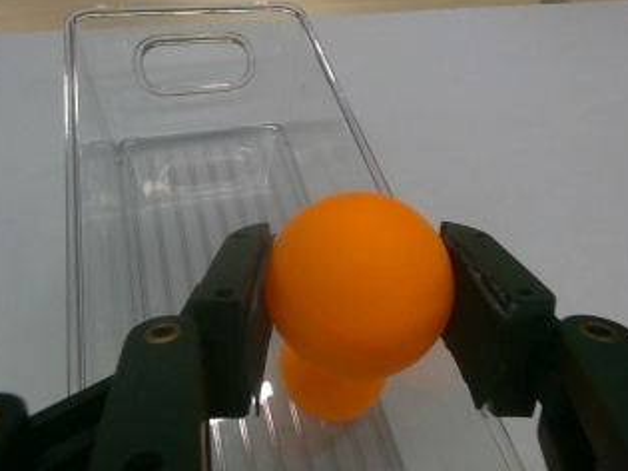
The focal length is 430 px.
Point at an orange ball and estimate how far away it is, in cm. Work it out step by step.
Location: (331, 396)
Edge pixels: (281, 375), (372, 405)
Apparent size = √((372 - 281)² + (405 - 375)²) = 96 px
Real size ≈ 3.4 cm
Depth = focal length × real size / apparent size = 430 × 3.4 / 96 = 15.2 cm
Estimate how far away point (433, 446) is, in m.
0.173
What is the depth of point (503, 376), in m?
0.070
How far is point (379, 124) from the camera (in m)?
0.272
